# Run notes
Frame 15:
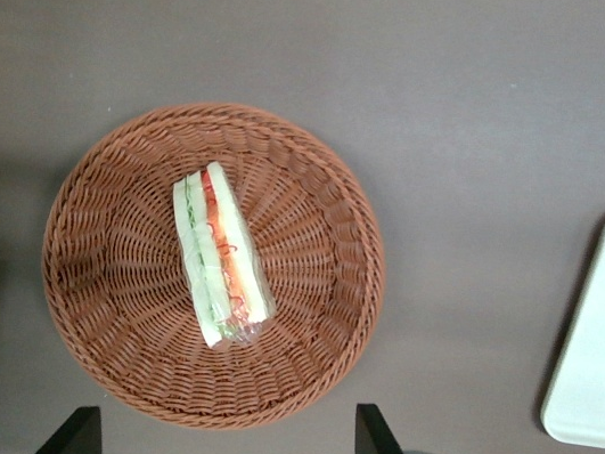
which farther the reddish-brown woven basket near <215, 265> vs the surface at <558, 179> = surface at <558, 179>
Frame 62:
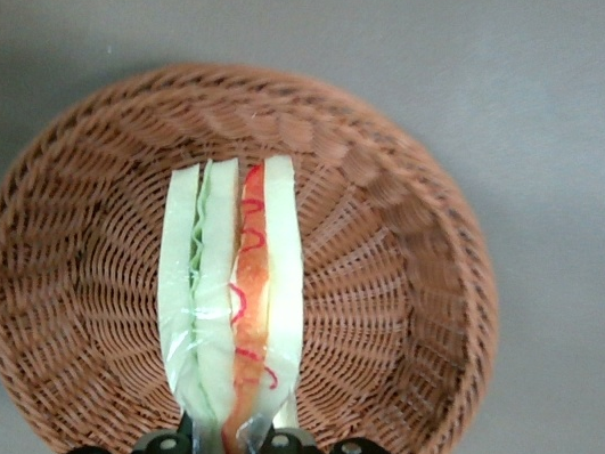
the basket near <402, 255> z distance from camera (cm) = 26.9
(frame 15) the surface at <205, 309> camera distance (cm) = 31.5
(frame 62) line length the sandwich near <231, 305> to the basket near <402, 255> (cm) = 15.0
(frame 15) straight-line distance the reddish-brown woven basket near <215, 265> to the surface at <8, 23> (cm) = 28.6
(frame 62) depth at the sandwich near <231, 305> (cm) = 14.5
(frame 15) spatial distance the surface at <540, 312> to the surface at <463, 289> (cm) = 8.8
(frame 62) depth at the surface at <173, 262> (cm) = 15.8
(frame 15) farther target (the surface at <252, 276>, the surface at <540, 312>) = surface at <540, 312>
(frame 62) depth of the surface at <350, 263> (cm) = 27.1
